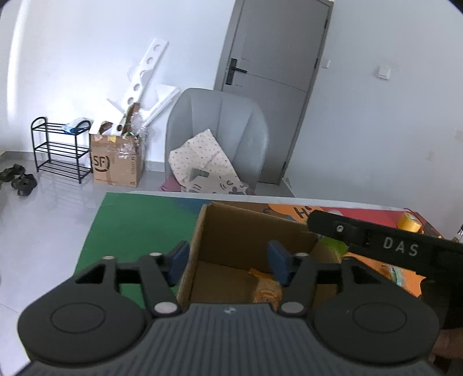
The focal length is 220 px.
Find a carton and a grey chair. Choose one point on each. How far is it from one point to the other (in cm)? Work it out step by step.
Carton: pixel (115, 161), depth ≈ 147.5 cm
Grey chair: pixel (217, 130), depth ≈ 98.9 cm
Difference in the image plane ≈ 81.7 cm
Depth difference = 147.5 − 98.9 = 48.6 cm
Straight-line distance = √(difference in the image plane² + depth difference²) = √(81.7² + 48.6²) = 95.1 cm
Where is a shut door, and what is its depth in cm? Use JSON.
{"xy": [268, 81], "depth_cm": 166.3}
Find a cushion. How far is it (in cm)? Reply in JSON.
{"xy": [202, 161], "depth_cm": 93.4}
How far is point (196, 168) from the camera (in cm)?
90.1
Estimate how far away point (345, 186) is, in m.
1.328
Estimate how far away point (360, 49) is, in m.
1.090
